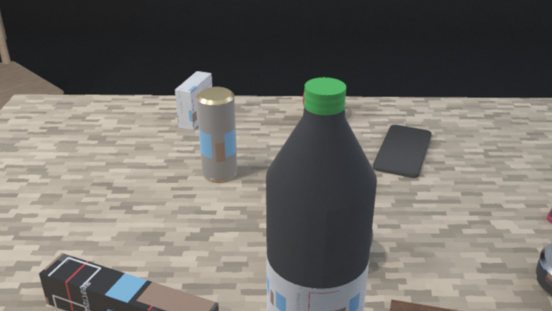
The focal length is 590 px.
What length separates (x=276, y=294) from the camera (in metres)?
0.497

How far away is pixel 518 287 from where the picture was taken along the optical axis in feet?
2.254

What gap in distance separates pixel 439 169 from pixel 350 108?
0.236 m

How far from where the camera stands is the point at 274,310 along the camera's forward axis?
1.675 ft

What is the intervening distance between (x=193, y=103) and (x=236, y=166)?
17.1 cm

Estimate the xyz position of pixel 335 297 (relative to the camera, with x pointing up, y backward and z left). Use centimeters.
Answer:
(-11.4, -47.6, -4.8)

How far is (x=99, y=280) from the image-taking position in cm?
63.3

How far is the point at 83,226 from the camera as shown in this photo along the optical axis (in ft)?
2.581

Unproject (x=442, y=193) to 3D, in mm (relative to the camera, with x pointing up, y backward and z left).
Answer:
(-56, -849, -241)

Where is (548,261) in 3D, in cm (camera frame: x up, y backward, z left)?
(-12.2, -67.3, -31.3)

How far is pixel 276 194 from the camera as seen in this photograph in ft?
1.458

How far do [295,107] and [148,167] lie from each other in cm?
31.1

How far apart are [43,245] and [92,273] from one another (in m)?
0.149

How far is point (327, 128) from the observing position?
1.395 feet

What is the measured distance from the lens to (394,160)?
35.92 inches

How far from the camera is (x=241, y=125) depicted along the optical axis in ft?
3.366
